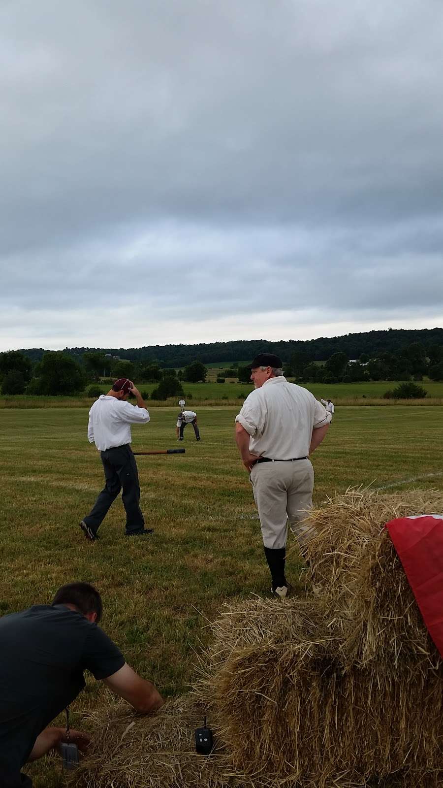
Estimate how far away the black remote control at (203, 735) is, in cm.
303.3
